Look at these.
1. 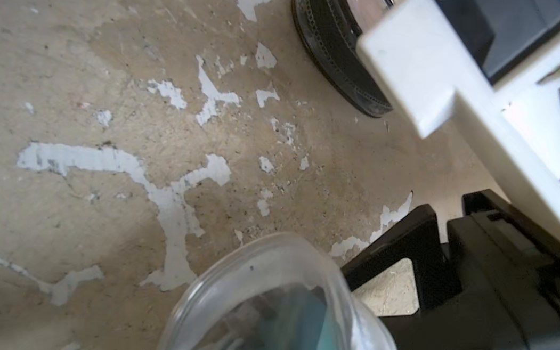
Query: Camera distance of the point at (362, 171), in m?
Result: roughly 0.237 m
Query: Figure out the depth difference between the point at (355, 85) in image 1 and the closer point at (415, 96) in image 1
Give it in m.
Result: roughly 0.148 m
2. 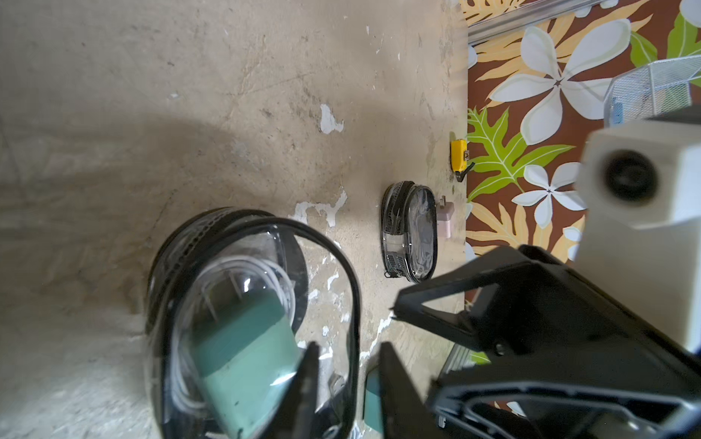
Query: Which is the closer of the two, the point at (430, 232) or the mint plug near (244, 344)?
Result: the mint plug near (244, 344)
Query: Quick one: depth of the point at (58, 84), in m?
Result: roughly 0.084 m
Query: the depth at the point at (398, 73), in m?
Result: roughly 0.298 m
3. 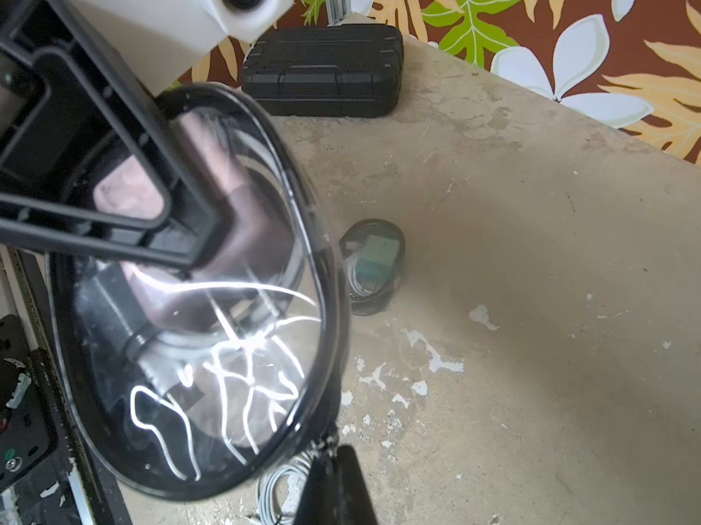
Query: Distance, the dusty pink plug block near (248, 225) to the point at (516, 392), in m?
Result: roughly 0.337 m
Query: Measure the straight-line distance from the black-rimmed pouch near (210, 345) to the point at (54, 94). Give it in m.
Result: roughly 0.076 m
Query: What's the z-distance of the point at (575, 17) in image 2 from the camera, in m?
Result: roughly 0.557 m
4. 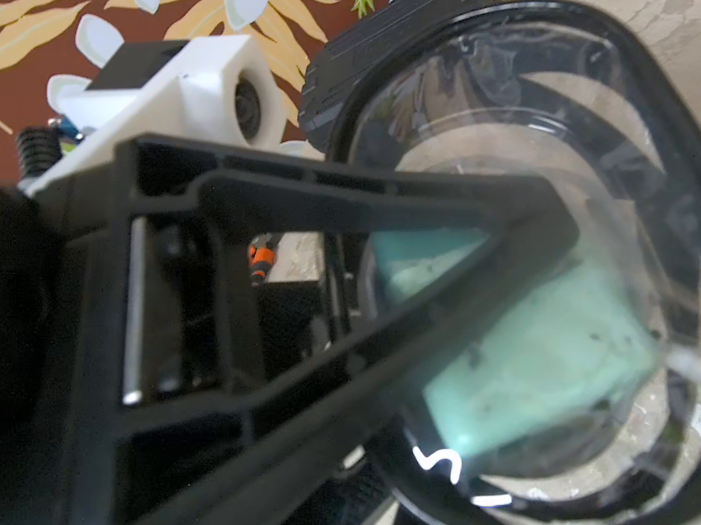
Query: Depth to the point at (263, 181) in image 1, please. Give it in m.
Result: roughly 0.187 m
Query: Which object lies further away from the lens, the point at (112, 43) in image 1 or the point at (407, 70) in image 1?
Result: the point at (112, 43) in image 1
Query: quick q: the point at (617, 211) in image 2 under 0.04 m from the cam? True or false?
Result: false
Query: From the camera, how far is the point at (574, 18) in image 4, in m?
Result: roughly 0.086 m
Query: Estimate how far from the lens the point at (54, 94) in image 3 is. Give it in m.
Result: roughly 0.092 m
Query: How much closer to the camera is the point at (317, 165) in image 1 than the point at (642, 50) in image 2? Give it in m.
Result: 0.291 m
